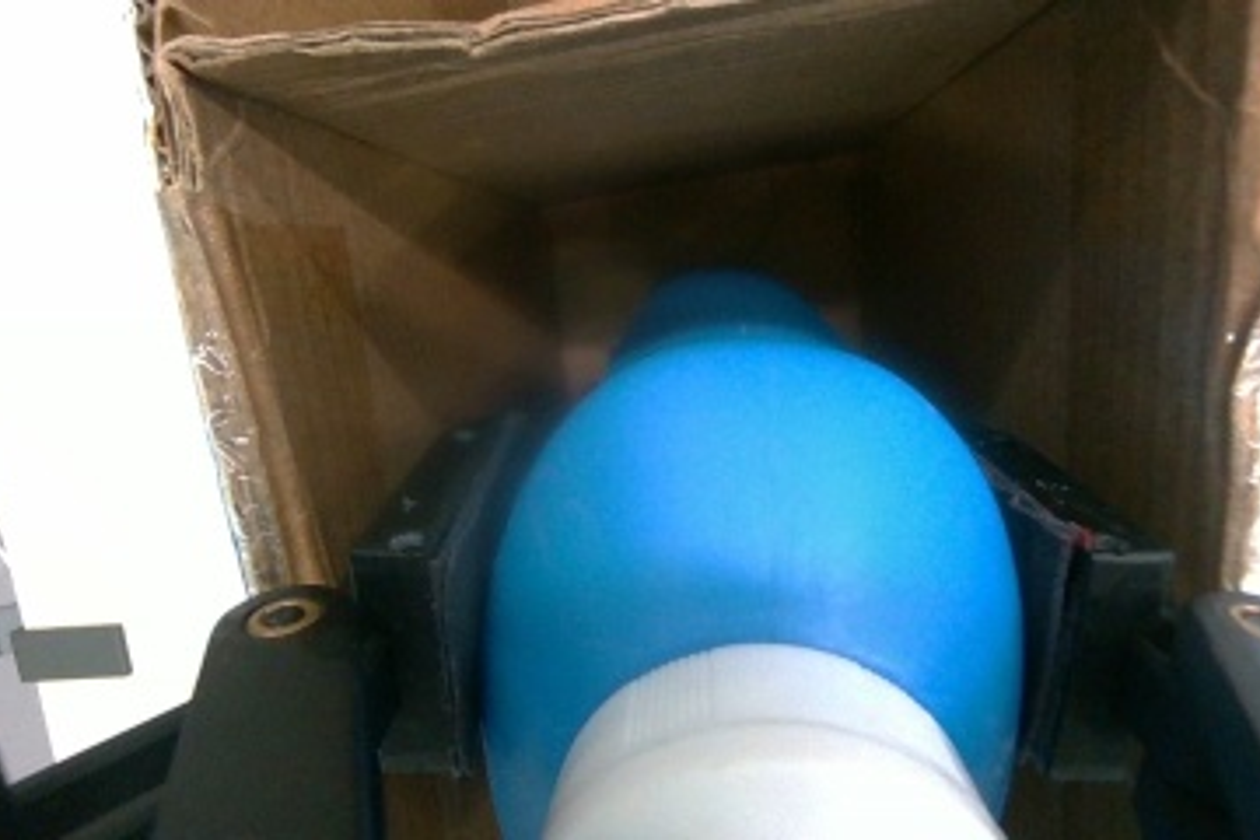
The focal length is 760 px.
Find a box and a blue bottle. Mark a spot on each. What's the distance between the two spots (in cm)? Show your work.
Box: pixel (344, 194), depth ≈ 8.5 cm
Blue bottle: pixel (754, 505), depth ≈ 6.7 cm
Gap across the image ≈ 5.4 cm
Depth gap = 8.5 − 6.7 = 1.8 cm
Total distance = √(gap across the image² + depth gap²) = √(5.4² + 1.8²) = 5.7 cm
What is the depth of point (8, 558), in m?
0.284
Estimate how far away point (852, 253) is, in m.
0.222
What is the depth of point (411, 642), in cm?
7.2
